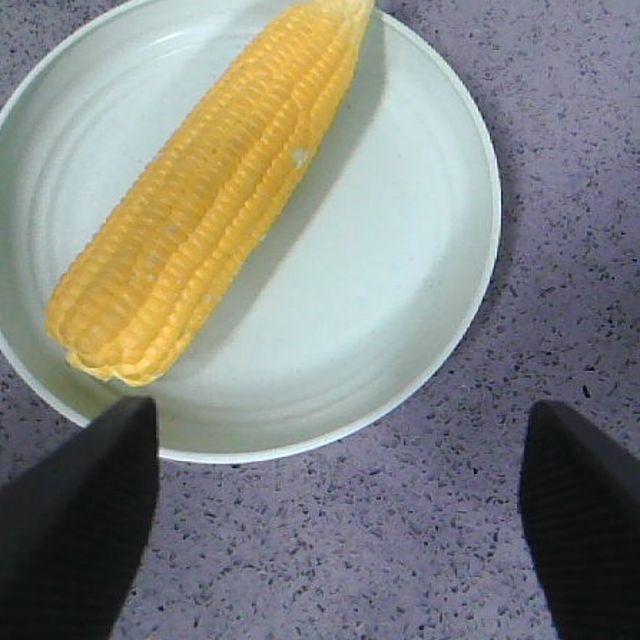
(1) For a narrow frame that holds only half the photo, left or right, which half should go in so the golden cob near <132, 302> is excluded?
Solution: right
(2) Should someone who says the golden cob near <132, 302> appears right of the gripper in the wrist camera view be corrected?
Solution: yes
